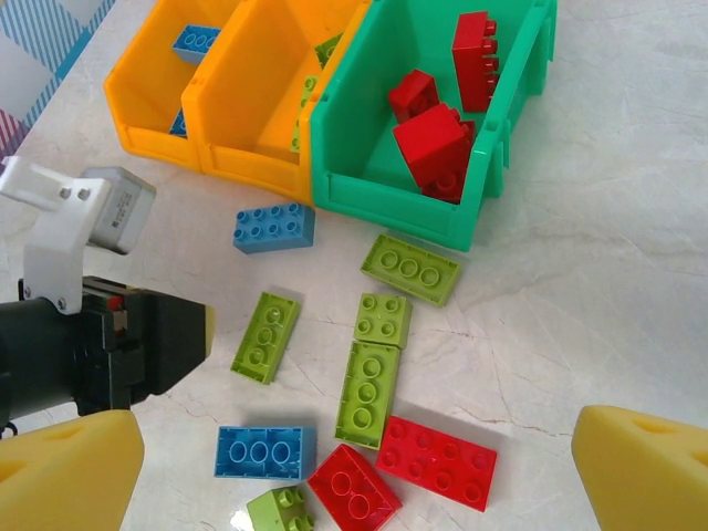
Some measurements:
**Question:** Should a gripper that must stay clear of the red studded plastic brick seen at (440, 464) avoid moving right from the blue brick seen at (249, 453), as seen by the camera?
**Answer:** Yes

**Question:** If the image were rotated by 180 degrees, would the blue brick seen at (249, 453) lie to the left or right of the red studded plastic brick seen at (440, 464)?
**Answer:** Right

